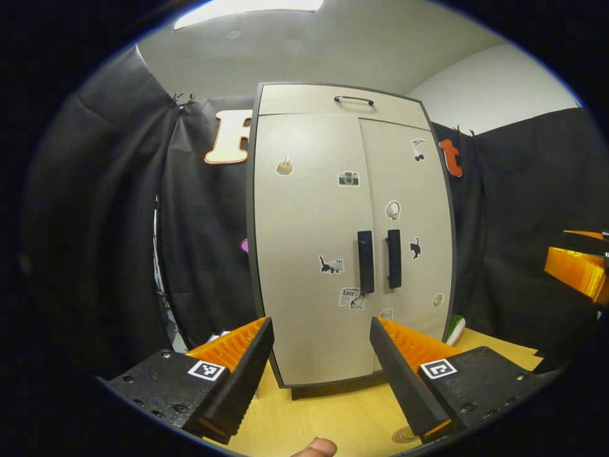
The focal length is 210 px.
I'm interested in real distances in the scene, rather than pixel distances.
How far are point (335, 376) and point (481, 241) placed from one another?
3.483 feet

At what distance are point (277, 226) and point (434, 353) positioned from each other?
1.143ft

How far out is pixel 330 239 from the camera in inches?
15.71

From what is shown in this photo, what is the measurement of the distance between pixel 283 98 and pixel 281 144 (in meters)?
0.177

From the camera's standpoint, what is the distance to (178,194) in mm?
684

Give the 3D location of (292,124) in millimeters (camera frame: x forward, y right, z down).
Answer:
(409, -33, -269)

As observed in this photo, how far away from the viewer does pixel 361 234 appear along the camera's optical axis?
1.288ft

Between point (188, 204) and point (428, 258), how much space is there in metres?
0.828

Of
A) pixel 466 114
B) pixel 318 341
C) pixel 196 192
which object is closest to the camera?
pixel 318 341

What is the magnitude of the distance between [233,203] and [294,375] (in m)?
0.670

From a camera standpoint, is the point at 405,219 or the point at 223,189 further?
the point at 223,189

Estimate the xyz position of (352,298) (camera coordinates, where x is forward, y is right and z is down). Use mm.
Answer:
(398, 100, 168)

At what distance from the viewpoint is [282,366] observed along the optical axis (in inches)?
14.69

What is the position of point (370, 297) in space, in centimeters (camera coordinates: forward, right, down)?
(40.2, 14.3, 17.1)

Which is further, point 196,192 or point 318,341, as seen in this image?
point 196,192

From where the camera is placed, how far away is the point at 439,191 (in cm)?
43.5

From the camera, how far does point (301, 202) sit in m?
0.397

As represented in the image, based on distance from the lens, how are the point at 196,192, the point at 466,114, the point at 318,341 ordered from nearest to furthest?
the point at 318,341, the point at 196,192, the point at 466,114

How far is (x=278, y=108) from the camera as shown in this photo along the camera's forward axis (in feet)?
1.371

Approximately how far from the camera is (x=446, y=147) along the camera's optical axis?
838 millimetres

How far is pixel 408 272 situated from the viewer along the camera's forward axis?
414 millimetres

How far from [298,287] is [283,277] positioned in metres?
0.039
